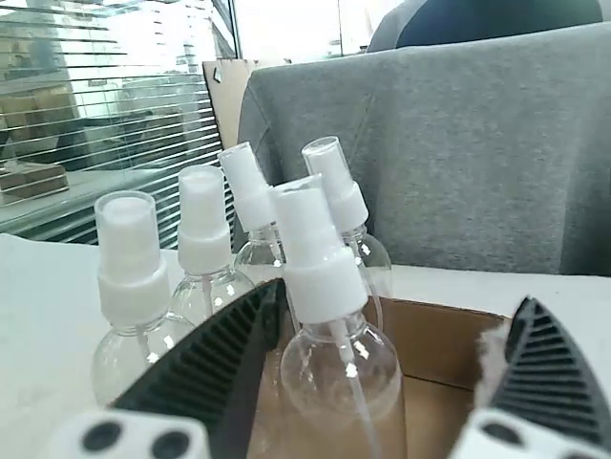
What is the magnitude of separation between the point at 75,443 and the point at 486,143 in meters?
0.372

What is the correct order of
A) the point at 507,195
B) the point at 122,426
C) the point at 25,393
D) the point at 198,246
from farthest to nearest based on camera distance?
the point at 507,195, the point at 25,393, the point at 198,246, the point at 122,426

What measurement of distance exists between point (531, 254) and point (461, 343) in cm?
19.5

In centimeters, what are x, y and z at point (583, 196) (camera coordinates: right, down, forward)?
(23.2, -2.9, 37.2)

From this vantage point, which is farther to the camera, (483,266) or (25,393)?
(483,266)

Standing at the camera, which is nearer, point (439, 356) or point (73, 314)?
point (439, 356)

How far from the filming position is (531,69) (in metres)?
0.348

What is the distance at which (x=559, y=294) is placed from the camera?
32.5 centimetres

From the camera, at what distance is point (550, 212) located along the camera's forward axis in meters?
0.380

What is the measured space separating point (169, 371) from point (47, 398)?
0.759ft

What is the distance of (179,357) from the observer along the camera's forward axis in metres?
0.095

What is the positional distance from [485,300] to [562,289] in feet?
0.204

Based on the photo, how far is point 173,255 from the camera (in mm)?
463

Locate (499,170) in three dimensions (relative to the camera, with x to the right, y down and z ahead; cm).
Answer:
(16.1, -5.1, 37.3)

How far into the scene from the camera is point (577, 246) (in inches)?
15.49

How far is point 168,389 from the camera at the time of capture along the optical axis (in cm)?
8.7

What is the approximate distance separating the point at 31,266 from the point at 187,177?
385 millimetres

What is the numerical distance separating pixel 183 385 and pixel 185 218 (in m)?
0.100

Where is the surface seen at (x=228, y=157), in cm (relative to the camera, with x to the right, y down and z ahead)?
(-4.3, -3.6, 21.5)

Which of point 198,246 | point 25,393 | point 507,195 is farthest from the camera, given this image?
point 507,195

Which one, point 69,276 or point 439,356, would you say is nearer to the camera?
point 439,356

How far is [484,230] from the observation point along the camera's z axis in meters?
0.390

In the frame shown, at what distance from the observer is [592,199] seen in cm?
37.3
